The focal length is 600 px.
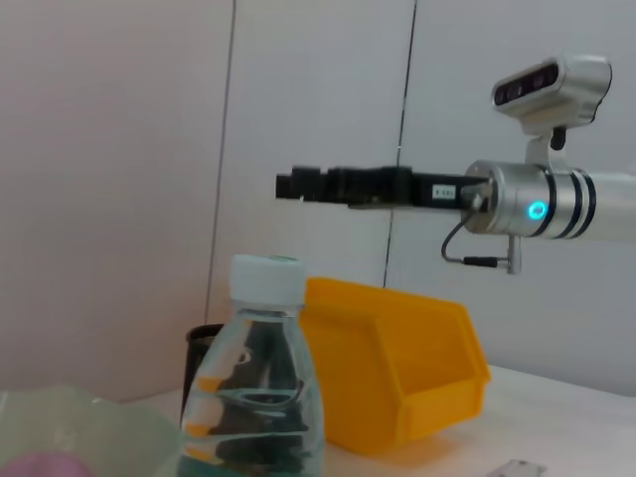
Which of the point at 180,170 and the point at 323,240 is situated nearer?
the point at 180,170

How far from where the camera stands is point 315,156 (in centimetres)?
78.2

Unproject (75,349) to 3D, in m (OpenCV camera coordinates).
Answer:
(-0.201, 0.092, 0.519)

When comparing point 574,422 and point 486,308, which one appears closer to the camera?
point 574,422

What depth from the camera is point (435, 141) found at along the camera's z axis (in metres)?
0.94

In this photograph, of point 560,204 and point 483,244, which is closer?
point 560,204

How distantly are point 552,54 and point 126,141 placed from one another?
61.0 centimetres

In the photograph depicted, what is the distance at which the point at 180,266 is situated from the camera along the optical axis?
604mm

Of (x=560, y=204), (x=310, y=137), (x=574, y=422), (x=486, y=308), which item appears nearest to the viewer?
(x=560, y=204)

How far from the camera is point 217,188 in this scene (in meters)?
0.64

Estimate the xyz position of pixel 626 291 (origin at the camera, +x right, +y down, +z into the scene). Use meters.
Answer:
(0.408, 0.066, 0.793)

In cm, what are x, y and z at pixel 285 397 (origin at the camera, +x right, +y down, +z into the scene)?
(-1.0, 5.9, 22.8)

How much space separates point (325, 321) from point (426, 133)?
524 mm

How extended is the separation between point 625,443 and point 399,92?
0.59 m

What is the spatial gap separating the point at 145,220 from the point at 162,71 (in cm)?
13.8

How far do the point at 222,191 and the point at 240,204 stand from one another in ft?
0.11

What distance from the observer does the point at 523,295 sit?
0.86 meters

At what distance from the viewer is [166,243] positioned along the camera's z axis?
0.59 m

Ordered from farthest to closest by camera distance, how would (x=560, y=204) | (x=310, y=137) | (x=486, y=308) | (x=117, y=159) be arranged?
(x=486, y=308)
(x=310, y=137)
(x=117, y=159)
(x=560, y=204)

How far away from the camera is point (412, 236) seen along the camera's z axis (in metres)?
0.95

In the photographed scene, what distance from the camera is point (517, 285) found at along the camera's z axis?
86.6 cm

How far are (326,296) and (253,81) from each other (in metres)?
0.25

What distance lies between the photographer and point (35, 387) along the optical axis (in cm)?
49.6
